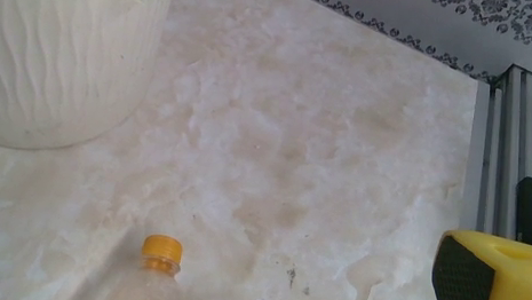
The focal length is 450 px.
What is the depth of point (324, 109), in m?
0.508
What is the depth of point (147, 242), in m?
0.331
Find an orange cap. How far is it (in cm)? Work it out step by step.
Position in the image: (158, 246)
Endpoints: (145, 242), (181, 253)
Size in the image = √((181 - 145)² + (253 - 242)²) = 38 px
True size ≈ 2.8 cm
Depth = focal length × true size / size in the image = 450 × 2.8 / 38 = 33.2 cm
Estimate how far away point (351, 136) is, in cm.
48.8
